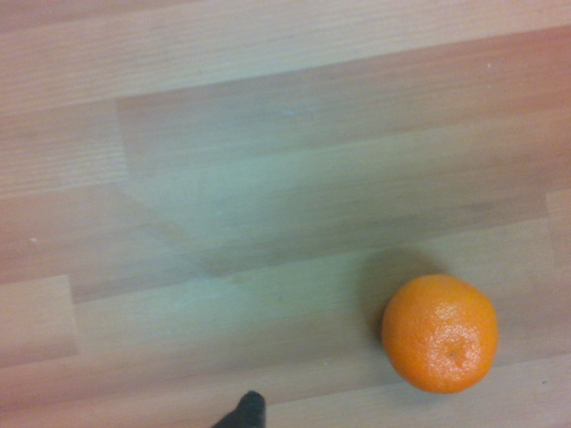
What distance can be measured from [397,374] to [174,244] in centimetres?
13.1

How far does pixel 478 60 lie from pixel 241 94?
12.2 cm

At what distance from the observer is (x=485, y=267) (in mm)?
277

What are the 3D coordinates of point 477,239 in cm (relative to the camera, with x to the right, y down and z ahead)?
(9.8, 1.2, 27.7)

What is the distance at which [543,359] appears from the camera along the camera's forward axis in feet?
0.910

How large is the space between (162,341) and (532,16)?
0.249 m

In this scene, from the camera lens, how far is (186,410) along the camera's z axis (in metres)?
0.275

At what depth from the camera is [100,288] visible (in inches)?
10.65

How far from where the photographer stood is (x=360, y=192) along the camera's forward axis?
27.5 centimetres

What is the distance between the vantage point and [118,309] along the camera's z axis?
0.271m

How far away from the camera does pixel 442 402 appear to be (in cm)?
27.7

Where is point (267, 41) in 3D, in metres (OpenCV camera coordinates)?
(-0.009, -0.088, 0.274)

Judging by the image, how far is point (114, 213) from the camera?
271 millimetres

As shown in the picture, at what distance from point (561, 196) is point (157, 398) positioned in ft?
0.750

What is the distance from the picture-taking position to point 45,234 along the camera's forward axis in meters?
0.270

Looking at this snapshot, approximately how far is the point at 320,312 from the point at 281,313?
20 mm

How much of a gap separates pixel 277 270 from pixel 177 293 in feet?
0.167

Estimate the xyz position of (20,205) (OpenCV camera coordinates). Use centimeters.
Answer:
(-13.1, -0.5, 27.0)
